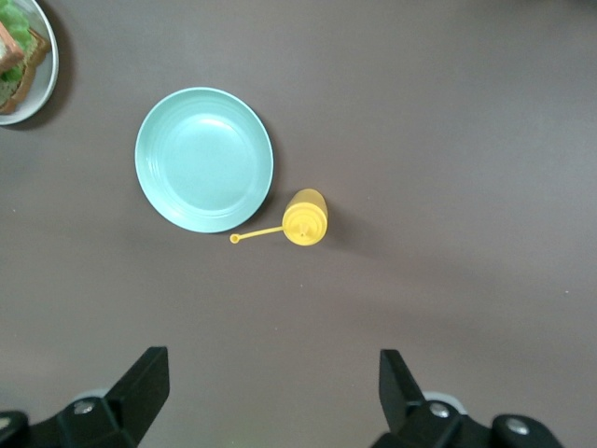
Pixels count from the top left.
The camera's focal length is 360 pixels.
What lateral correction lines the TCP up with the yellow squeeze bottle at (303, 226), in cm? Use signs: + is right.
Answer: +1.6
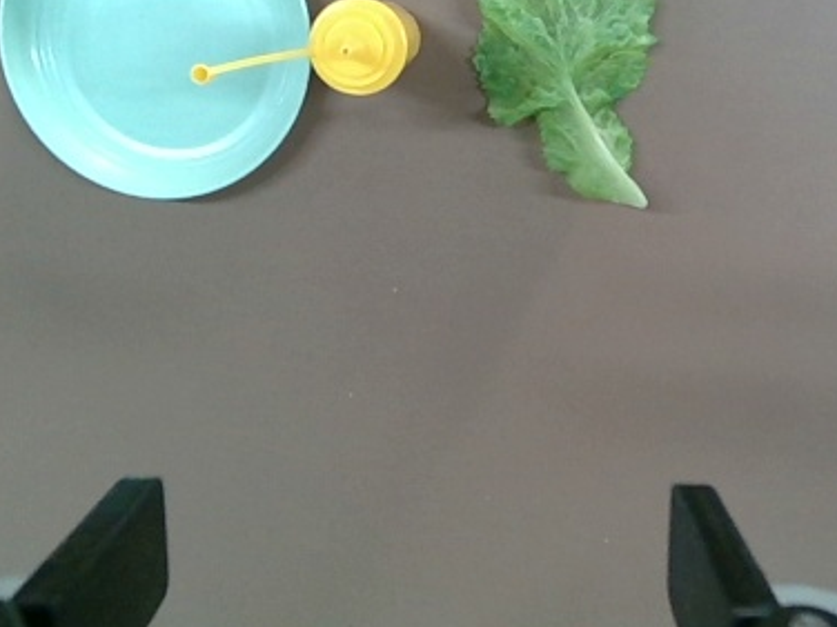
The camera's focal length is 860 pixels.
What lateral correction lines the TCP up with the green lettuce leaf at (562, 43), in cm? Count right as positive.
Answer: +6.4
